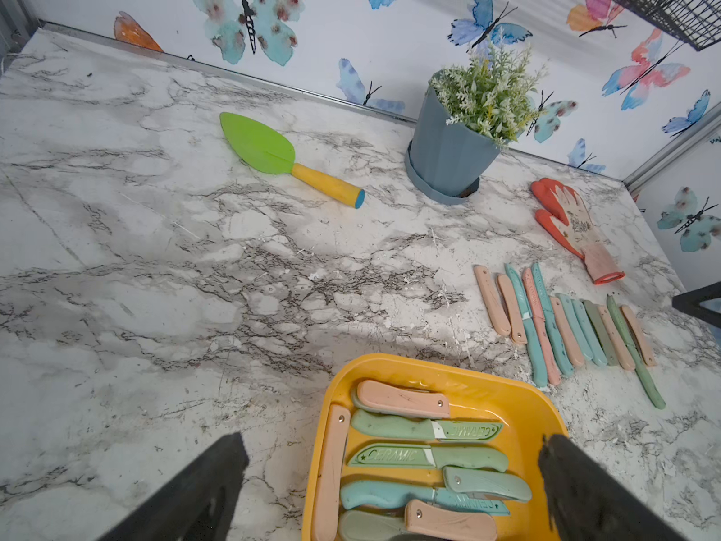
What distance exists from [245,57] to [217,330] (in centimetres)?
41.1

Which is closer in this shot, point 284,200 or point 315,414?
point 315,414

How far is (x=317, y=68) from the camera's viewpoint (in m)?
0.510

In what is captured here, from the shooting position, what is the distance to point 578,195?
0.622m

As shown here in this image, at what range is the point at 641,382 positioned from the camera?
412mm

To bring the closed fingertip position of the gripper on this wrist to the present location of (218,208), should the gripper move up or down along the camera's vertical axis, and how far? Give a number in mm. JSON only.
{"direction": "up", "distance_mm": 118}

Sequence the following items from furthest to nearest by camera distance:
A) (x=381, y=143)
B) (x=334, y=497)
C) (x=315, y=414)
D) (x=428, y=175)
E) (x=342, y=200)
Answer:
(x=381, y=143)
(x=428, y=175)
(x=342, y=200)
(x=315, y=414)
(x=334, y=497)

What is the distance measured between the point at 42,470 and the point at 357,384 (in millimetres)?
228

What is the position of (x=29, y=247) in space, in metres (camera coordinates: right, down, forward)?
(-0.288, -0.019, 0.295)

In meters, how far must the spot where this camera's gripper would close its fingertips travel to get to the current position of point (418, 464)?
0.216

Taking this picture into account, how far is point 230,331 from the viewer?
304mm

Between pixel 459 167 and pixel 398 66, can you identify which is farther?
pixel 398 66

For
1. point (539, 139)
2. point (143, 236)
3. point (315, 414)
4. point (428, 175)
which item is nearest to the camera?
point (315, 414)

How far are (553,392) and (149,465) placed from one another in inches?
16.80

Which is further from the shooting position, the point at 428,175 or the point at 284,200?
the point at 428,175

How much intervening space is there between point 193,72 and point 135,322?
34.9 cm

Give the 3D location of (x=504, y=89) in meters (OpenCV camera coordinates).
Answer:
(0.174, -0.203, 0.352)

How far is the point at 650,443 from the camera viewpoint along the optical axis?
14.62 inches

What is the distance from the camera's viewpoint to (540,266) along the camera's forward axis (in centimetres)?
47.3

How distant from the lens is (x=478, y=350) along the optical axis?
14.51 inches

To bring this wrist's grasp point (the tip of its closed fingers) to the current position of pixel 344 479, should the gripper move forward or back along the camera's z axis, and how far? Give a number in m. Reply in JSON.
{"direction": "forward", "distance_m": 0.170}

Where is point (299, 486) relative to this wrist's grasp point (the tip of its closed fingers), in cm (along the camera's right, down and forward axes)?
(-5.9, 12.0, 16.8)

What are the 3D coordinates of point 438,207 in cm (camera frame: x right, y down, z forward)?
(12.4, -9.3, 46.8)

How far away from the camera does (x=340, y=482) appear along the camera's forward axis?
0.864ft

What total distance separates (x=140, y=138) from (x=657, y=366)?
0.788 metres

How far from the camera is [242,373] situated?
11.44 inches

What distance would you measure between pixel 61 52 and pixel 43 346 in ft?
1.154
